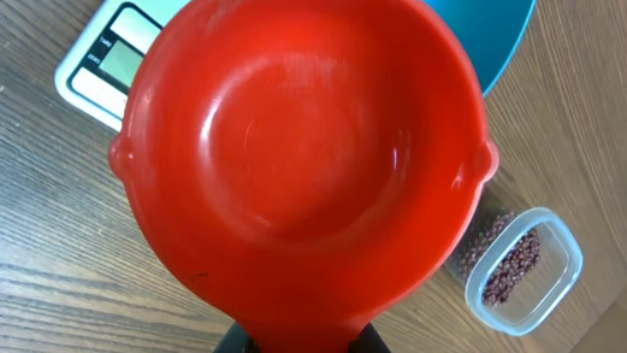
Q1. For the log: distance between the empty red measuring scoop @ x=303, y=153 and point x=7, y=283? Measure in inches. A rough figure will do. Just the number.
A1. 10

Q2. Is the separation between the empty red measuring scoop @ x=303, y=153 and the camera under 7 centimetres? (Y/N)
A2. N

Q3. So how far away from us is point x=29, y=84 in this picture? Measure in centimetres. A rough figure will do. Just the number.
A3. 21

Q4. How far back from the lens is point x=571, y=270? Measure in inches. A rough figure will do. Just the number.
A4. 17

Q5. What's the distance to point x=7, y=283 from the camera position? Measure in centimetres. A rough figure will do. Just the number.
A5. 24

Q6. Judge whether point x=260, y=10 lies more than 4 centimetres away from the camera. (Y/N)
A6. Y

